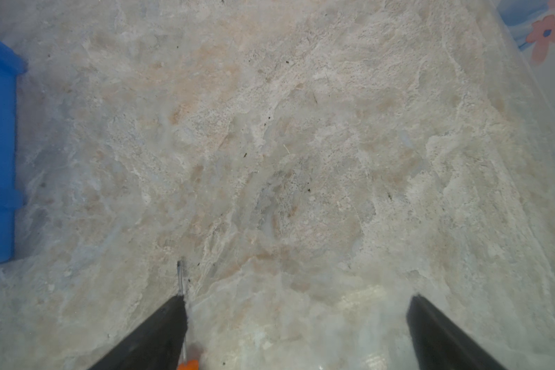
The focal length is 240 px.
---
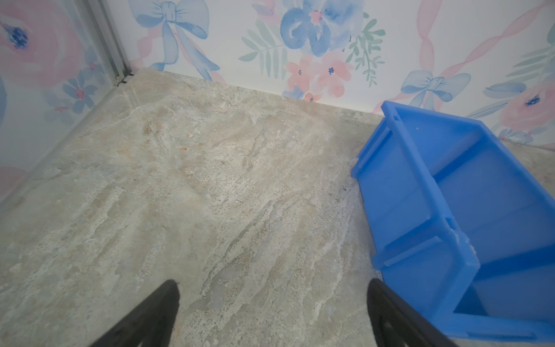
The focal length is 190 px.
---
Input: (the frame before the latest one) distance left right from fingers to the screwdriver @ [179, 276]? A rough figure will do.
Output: 105 millimetres left
